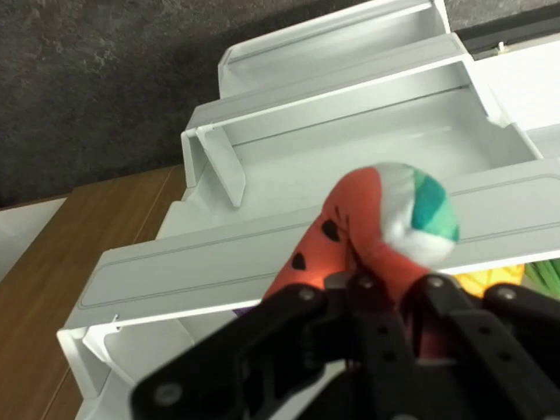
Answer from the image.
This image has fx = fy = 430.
Pick the farther one: point (161, 167) or point (223, 373).
Point (161, 167)
Next: point (479, 77) or point (546, 398), which is closer to the camera?
Point (546, 398)
Along the viewing direction, how far away is point (426, 123)?
26.6 in
